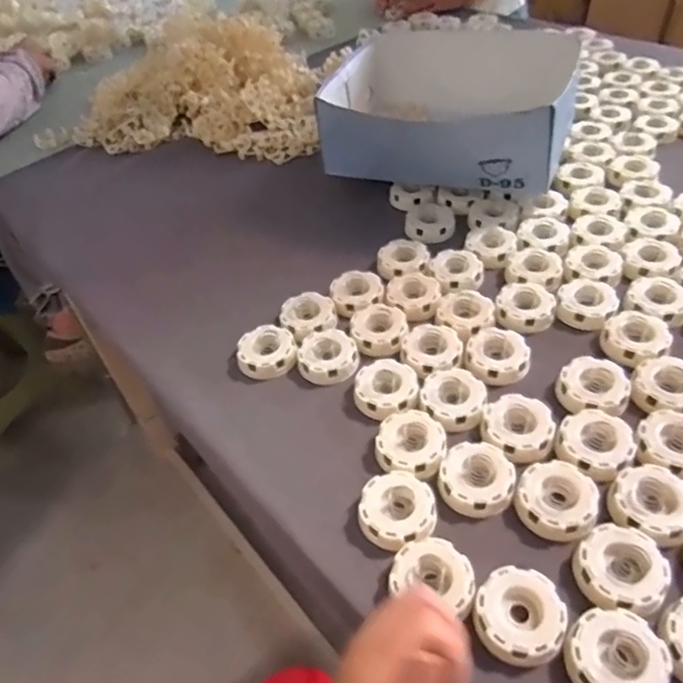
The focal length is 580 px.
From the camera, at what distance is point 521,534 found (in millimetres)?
500

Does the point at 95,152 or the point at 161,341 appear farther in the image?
the point at 95,152

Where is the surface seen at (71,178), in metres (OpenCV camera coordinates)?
(-0.469, -0.283, 1.015)

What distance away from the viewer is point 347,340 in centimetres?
65.3

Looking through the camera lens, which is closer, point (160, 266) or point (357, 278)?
point (357, 278)

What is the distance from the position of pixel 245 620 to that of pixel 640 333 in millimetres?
916

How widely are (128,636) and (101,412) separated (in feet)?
2.484

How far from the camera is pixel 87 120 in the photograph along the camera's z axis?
3.715ft

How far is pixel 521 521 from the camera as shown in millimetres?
502

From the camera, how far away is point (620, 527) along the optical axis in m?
0.482

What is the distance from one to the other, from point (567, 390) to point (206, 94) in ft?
2.813

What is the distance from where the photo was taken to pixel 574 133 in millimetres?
912

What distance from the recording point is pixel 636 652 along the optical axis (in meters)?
0.416

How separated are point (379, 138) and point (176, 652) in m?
0.997

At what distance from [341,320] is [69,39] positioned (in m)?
1.308

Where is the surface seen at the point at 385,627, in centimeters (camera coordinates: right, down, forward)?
(2.2, 13.9, 28.5)

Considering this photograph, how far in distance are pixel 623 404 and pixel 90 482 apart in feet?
4.270

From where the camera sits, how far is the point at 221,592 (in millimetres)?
1196

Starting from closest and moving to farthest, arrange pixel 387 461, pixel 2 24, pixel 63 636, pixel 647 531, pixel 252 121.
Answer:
1. pixel 647 531
2. pixel 387 461
3. pixel 252 121
4. pixel 63 636
5. pixel 2 24

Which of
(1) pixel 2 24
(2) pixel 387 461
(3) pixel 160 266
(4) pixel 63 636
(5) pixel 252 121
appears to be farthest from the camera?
(1) pixel 2 24

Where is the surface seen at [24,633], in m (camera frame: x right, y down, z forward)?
(-0.657, 0.605, 1.211)

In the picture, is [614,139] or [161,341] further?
[614,139]

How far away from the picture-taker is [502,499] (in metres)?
0.505
